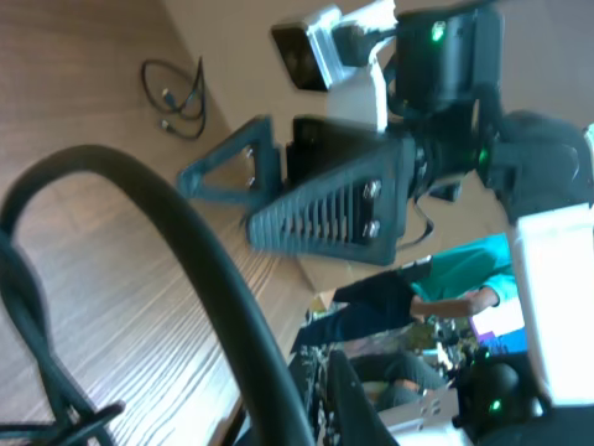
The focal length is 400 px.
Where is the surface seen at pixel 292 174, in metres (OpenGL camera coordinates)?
(-0.002, 0.035, -0.287)

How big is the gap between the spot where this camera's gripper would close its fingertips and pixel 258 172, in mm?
205

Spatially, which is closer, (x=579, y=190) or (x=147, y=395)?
(x=579, y=190)

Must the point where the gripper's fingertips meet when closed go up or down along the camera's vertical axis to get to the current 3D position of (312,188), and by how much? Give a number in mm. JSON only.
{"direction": "up", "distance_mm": 49}

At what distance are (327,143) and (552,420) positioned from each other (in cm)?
29.8

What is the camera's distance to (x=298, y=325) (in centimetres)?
88.3

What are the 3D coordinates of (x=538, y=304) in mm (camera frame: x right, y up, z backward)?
(187, -63, -296)

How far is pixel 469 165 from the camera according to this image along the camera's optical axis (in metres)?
0.28

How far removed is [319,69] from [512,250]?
19.6 cm

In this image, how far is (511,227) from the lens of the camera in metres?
0.28

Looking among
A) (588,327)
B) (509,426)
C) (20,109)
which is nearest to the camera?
(588,327)

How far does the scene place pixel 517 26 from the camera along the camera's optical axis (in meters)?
0.67

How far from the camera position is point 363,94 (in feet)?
0.72

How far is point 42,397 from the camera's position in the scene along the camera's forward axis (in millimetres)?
401

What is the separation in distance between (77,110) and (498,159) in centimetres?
53.2

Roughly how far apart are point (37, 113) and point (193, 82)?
0.38m

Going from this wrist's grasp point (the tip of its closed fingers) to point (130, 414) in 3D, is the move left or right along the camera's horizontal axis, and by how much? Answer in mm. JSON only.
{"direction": "left", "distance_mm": 197}

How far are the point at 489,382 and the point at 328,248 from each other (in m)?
0.28

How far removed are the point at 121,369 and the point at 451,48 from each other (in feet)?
1.56

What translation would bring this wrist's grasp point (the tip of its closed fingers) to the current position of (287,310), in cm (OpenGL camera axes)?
(-2.4, -15.3, -77.0)

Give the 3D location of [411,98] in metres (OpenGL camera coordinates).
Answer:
(0.078, 0.084, -0.267)

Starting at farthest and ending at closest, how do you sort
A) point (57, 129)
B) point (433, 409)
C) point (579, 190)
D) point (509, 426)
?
1. point (57, 129)
2. point (433, 409)
3. point (509, 426)
4. point (579, 190)

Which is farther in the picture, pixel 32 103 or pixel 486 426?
pixel 32 103

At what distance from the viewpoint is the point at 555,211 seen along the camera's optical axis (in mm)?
261

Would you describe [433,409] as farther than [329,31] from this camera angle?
Yes

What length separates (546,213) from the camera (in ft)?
0.86

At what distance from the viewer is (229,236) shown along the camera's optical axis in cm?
76.7
